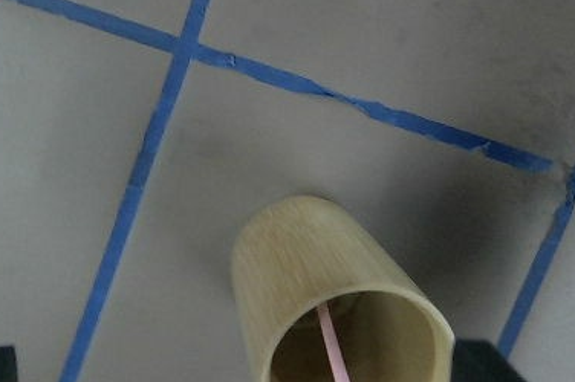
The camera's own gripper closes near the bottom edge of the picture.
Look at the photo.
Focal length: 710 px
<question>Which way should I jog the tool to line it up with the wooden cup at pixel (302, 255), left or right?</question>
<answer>right</answer>
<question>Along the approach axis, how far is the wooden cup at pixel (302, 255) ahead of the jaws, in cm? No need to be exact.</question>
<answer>16</answer>
